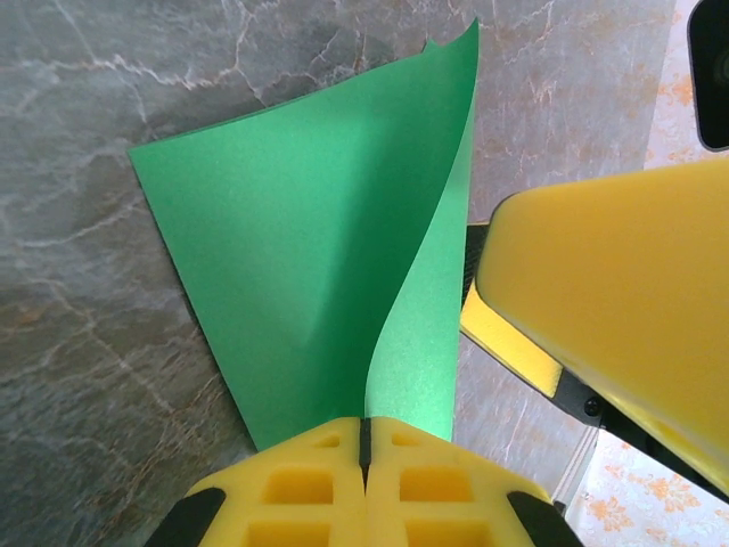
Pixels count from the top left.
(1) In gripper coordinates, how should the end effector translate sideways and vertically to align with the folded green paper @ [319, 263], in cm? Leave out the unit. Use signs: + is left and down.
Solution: +0.9, -3.4
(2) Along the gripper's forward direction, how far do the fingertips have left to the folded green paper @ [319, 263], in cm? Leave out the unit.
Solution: 1.4
